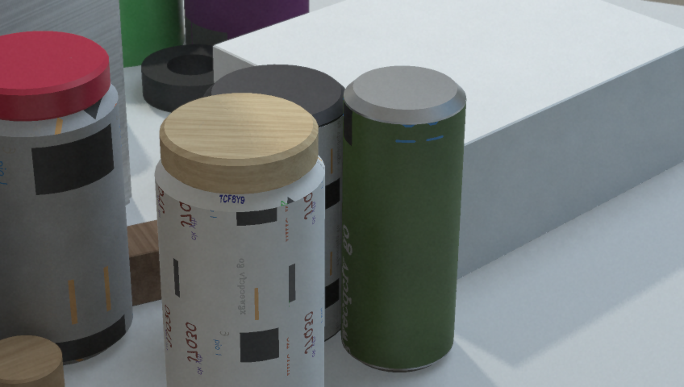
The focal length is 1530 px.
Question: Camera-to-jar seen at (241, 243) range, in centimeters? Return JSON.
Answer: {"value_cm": 58.0}

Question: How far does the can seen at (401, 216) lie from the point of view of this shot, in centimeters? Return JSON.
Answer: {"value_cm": 65.9}

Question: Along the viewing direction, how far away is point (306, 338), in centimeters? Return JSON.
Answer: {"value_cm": 61.7}

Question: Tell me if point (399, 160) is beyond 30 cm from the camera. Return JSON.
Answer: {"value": true}

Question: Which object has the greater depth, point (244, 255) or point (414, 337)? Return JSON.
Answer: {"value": "point (414, 337)"}

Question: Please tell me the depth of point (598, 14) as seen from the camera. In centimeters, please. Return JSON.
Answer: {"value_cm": 88.2}

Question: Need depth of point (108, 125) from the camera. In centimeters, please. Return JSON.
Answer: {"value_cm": 66.5}

